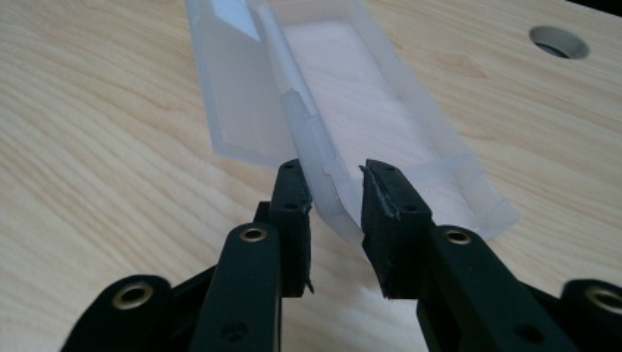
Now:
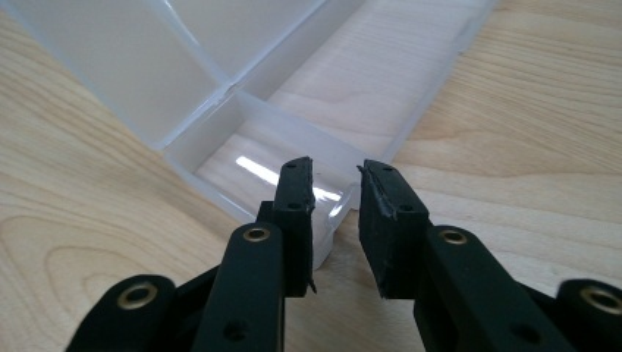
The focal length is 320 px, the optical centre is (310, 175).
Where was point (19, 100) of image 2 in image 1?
[18, 175]
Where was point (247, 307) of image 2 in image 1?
on the gripper
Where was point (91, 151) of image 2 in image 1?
[90, 247]
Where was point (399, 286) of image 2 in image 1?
on the gripper
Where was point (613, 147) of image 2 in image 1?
hidden
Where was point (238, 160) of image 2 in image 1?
hidden
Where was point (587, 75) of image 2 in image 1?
[556, 221]
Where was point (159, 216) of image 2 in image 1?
hidden
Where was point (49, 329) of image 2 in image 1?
out of view
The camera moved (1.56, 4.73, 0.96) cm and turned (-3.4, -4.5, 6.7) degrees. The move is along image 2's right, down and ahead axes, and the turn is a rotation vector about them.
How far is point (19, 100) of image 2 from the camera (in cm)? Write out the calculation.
Match in image 1: (18, 175)
Lens distortion: small
Corrected for the turn = (18, 175) rotated by (3.4, 4.5, -6.7) degrees = (62, 187)
Disparity in y = 187 − 100 = 87 px
Pixels from centre = 187 − 175 = 12 px
Depth = (focal length × move down − pixels from centre × move ahead) ÷ disparity = (320 × 4.73 − 12 × 0.96) ÷ 87 = (1513.6 − 11.52) ÷ 87 = 1502.08 ÷ 87 = 17.3 cm
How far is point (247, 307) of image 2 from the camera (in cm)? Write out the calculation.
Match in image 1: it moves with the camera, so can't triangulate
Depth by eye ≈ 5.2 cm
